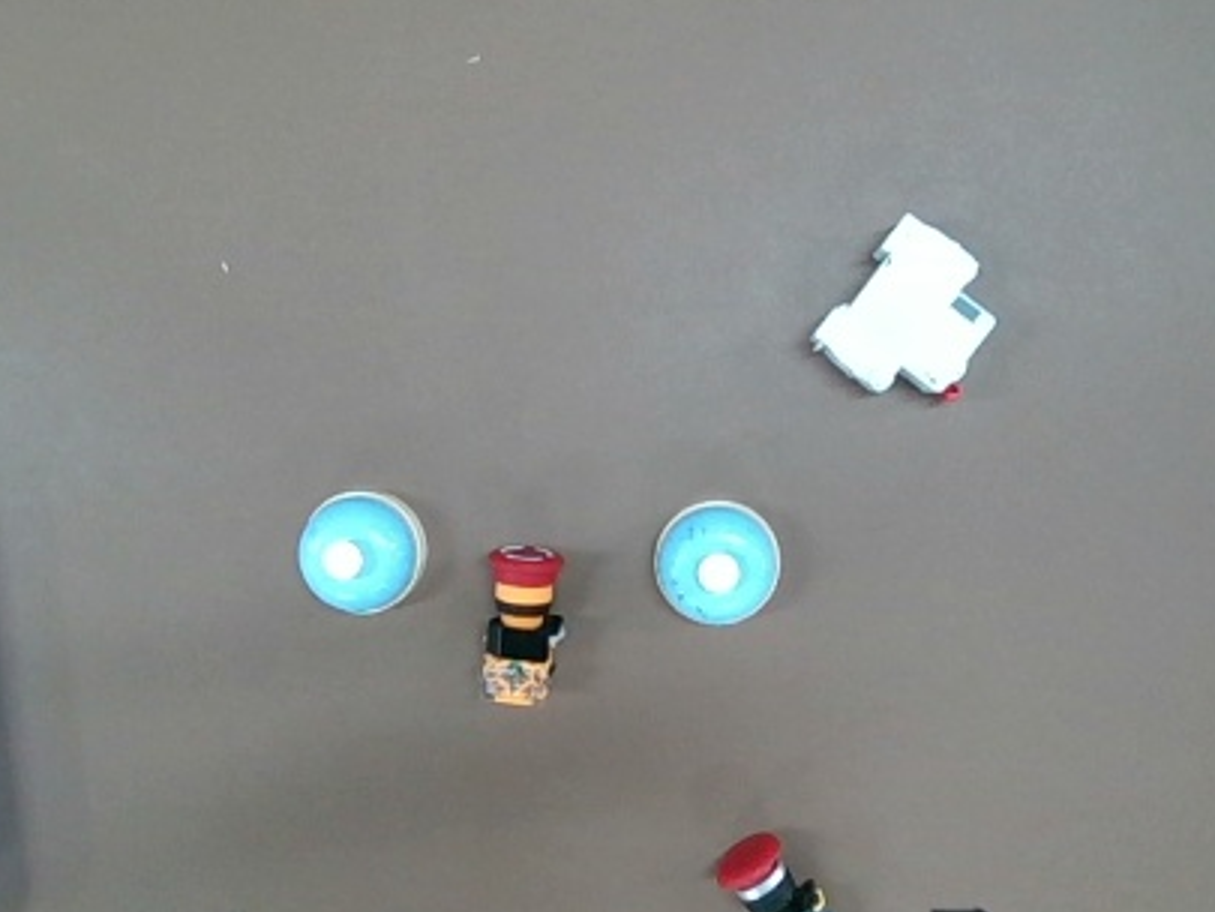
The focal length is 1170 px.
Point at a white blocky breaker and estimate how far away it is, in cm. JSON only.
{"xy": [907, 307], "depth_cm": 55.4}
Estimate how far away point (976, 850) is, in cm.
61.1
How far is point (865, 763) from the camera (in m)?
0.610
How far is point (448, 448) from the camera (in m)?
0.605
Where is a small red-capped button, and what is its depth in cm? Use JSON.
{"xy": [520, 616], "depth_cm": 58.6}
